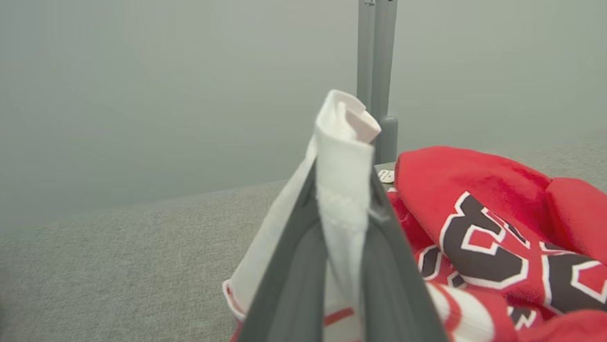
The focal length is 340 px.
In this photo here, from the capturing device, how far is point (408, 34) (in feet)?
1.574

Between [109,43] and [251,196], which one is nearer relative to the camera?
[251,196]

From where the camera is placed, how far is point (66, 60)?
0.420 metres

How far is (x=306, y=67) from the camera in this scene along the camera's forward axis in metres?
0.482

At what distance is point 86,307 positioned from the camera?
0.232 meters

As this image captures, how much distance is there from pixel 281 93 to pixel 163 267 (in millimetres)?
312

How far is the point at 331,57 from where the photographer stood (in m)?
0.478

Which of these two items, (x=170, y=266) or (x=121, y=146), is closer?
(x=170, y=266)

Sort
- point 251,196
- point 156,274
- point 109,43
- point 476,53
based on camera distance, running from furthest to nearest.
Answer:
point 476,53
point 109,43
point 251,196
point 156,274

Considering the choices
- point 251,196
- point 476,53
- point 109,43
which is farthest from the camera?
point 476,53

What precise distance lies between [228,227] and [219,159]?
27.7 centimetres

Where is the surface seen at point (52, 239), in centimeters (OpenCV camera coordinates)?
(-20.1, 5.5, 28.8)

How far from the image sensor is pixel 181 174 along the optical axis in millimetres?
540

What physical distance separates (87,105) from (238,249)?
34.0 cm

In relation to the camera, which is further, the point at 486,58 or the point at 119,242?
the point at 486,58

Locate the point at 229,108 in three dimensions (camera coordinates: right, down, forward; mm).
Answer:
(-106, -91, 495)

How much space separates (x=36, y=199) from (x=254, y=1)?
0.425m

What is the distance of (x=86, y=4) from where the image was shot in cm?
38.8

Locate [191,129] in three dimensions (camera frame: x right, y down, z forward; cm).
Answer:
(-16.2, -6.1, 50.2)

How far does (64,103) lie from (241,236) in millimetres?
346

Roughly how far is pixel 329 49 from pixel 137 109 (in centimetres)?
27.8

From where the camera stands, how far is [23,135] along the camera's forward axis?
18.19 inches

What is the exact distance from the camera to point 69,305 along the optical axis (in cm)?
23.4
